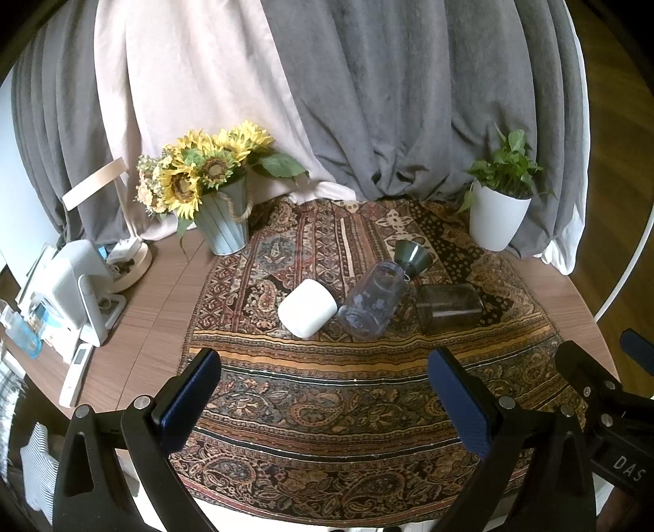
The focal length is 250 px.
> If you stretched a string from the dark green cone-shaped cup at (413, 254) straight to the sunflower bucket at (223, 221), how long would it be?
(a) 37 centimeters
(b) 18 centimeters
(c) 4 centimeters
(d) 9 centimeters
a
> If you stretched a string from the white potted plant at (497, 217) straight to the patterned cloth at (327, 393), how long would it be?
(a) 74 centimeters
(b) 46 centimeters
b
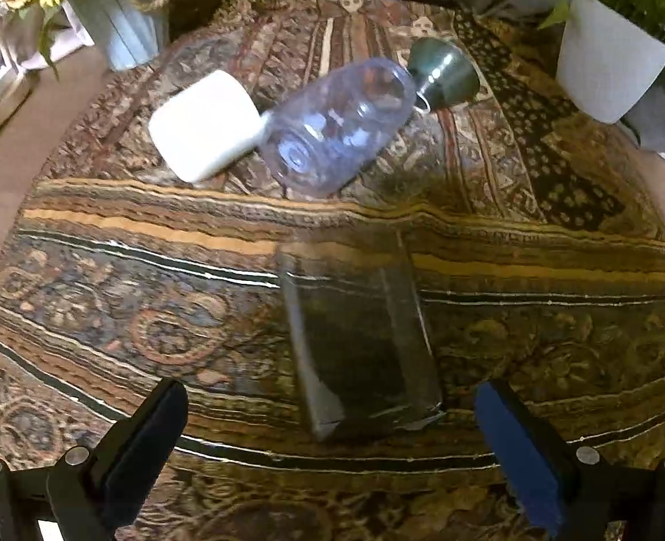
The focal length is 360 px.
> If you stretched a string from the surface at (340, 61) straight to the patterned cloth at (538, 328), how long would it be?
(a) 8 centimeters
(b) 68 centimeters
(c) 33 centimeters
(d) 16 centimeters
c
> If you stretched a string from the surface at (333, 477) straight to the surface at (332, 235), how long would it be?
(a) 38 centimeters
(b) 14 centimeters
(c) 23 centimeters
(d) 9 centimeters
b
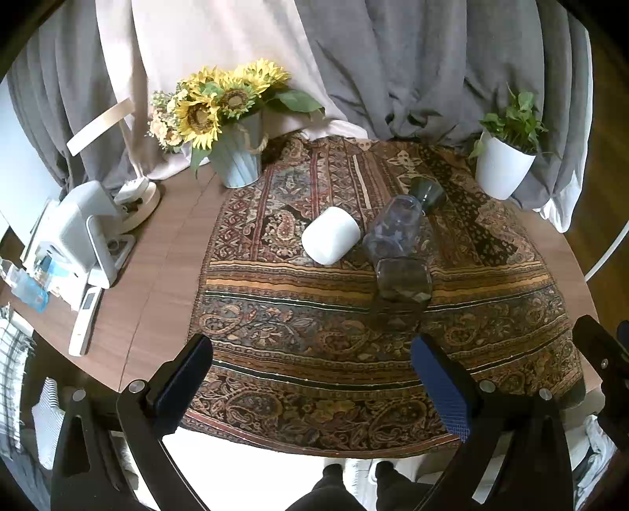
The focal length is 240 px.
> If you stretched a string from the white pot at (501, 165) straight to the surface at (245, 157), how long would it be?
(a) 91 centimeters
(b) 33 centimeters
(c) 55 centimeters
c
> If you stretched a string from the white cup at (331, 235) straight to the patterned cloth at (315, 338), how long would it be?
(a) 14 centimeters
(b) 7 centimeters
a
